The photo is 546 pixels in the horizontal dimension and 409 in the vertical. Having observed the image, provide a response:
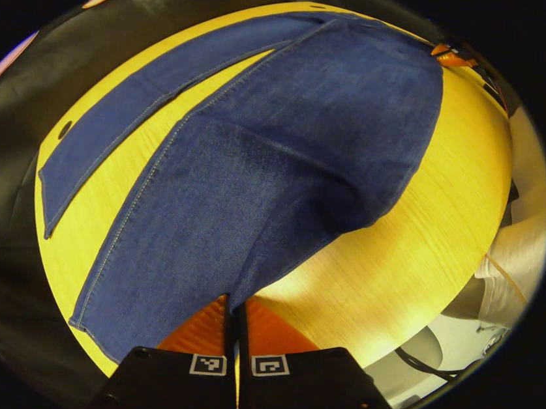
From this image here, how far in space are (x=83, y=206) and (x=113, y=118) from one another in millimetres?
132

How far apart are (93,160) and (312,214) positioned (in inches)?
9.65

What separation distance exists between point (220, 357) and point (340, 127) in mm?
165

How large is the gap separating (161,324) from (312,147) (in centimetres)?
18.0

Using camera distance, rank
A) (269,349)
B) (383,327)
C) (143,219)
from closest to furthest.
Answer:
1. (269,349)
2. (383,327)
3. (143,219)

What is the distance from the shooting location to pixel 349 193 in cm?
12.7

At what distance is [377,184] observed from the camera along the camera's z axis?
12.5 centimetres

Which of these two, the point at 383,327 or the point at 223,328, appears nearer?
the point at 223,328

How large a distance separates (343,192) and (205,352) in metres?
0.124

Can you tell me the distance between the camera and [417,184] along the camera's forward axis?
129mm

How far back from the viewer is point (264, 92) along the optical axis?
15.4cm

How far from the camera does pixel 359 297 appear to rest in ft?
0.372

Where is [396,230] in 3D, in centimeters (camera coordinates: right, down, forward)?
(8.4, 1.8, 12.2)

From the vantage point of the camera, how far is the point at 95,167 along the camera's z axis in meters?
0.173

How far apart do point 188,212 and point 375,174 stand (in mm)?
129

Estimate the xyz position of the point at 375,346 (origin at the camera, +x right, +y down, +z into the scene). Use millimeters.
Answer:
(79, 110, 101)

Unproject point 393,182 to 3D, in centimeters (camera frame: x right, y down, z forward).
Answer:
(8.3, -1.8, 12.5)

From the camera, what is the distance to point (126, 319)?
4.46 inches

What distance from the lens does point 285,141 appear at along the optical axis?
0.457ft

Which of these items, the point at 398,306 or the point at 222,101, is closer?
the point at 398,306

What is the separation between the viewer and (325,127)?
13.7 centimetres

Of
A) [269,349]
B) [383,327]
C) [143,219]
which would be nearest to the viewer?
[269,349]

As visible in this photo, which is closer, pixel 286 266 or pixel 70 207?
pixel 286 266
